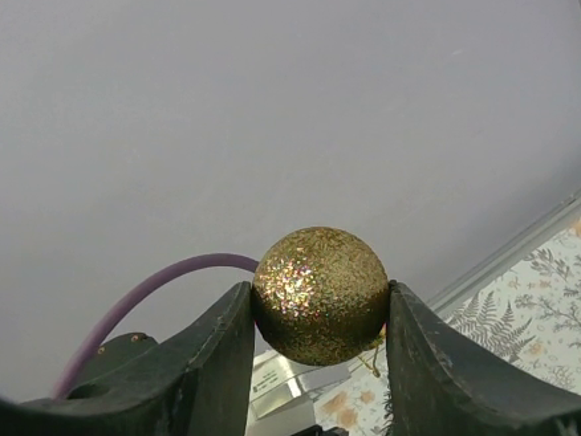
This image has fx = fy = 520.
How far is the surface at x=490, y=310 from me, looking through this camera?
about 667 mm
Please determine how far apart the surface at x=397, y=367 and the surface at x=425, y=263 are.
about 702 mm
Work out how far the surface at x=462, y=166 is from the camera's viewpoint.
about 705 mm
